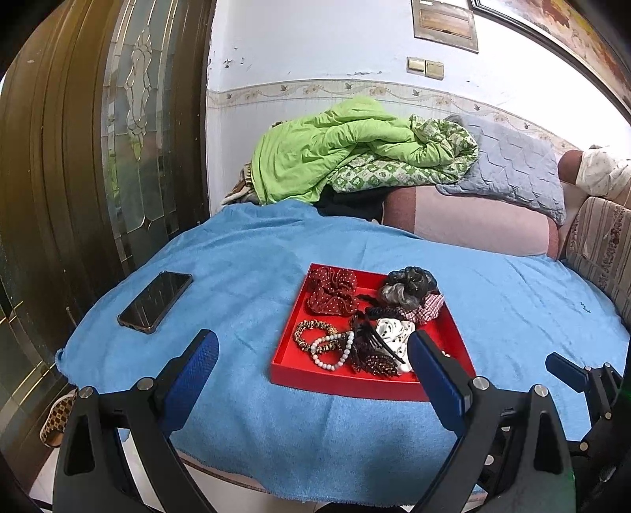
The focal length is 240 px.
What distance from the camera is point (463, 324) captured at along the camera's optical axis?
0.351 m

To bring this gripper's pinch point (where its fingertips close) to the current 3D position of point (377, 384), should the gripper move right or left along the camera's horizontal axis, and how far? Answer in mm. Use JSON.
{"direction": "right", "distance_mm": 64}

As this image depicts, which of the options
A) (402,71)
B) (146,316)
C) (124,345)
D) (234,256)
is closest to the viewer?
(124,345)

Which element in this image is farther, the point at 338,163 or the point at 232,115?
the point at 232,115

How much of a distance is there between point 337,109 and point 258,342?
87.6cm

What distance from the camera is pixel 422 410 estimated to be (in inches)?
8.43

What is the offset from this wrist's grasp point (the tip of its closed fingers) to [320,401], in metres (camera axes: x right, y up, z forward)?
(0.007, -0.111, 0.097)

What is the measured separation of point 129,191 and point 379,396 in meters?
0.961

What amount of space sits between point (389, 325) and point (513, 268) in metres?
0.587

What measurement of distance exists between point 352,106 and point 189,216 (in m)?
0.874

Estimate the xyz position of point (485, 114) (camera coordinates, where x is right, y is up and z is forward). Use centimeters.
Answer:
(77.4, 67.4, 73.1)

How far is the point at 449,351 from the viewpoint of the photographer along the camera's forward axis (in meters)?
0.285

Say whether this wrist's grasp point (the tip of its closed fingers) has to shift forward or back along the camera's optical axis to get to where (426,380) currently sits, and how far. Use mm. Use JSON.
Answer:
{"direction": "back", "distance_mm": 44}

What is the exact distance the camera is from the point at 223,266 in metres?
0.465

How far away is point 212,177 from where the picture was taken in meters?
1.107

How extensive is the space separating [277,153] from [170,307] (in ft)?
2.187

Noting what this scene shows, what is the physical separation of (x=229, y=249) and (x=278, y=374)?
14.35 inches

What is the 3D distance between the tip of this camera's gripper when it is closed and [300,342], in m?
0.169

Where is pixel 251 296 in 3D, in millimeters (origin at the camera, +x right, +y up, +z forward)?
(-102, -53, 388)

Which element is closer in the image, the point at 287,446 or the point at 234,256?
the point at 287,446

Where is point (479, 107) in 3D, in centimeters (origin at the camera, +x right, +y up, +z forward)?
(74.6, 70.1, 72.7)

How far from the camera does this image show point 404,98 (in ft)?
2.661

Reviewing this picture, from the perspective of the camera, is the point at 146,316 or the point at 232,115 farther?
the point at 232,115

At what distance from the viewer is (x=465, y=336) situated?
1.062ft

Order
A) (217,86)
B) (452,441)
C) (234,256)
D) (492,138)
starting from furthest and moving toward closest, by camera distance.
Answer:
1. (217,86)
2. (492,138)
3. (234,256)
4. (452,441)

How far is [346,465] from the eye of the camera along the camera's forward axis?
16.6 centimetres

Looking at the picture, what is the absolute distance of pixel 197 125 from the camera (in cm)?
93.0
